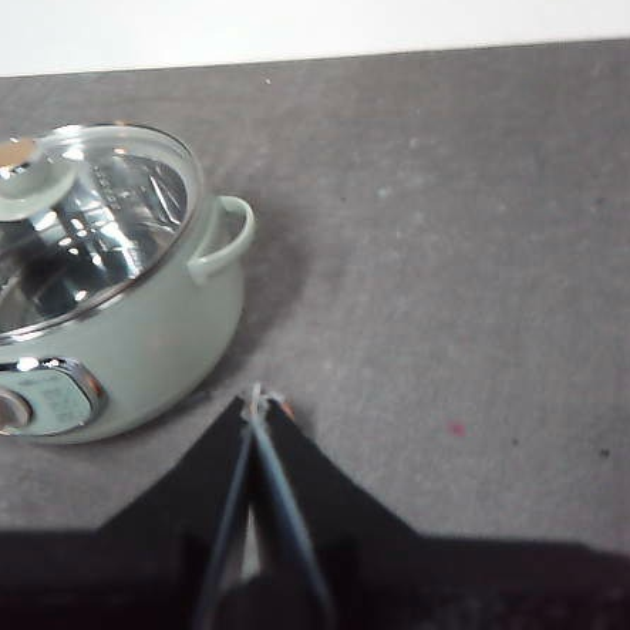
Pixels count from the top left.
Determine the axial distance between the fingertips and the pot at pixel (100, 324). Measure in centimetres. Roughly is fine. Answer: 25 cm
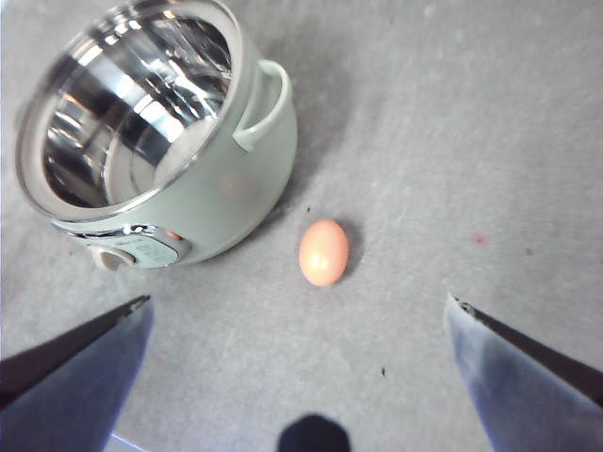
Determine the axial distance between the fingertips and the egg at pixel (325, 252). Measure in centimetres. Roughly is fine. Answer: 22 cm
